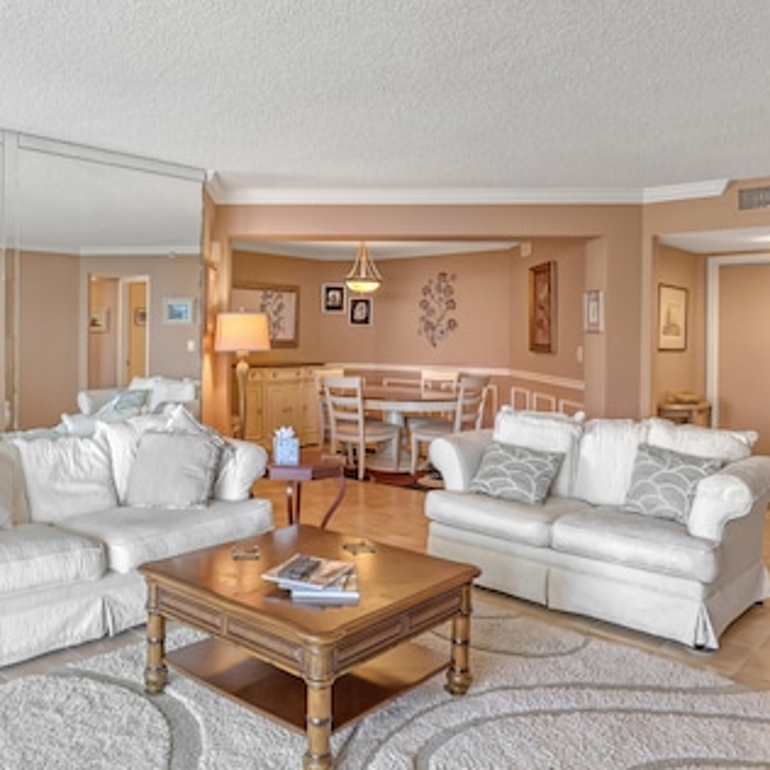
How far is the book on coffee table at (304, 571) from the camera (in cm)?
268.6
